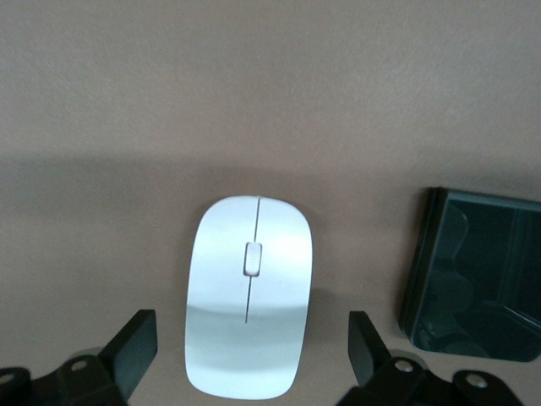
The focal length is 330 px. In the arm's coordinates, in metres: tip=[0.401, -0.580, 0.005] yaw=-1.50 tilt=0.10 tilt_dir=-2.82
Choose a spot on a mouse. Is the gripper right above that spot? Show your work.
Mouse: at (249, 305)
Where the gripper would land: (252, 330)
Offset right in the image ≈ 0.000 m
Offset up in the image ≈ 0.018 m
Image right, in the arm's axes = (cos(yaw), sin(yaw)) = (cos(-1.50), sin(-1.50)) = (0.071, -0.997)
Image up, in the arm's axes = (-sin(yaw), cos(yaw)) = (0.997, 0.071)
Move = offset right × image right + offset up × image up = 0.000 × (0.071, -0.997) + 0.018 × (0.997, 0.071) = (0.018, 0.001) m
New position = tip + move = (0.401, -0.580) + (0.018, 0.001) = (0.419, -0.579) m
Distance to move = √(0.018² + 0.001²) = 0.018 m
Lined up (within 0.02 m)? 0.018 < 0.02, so yes
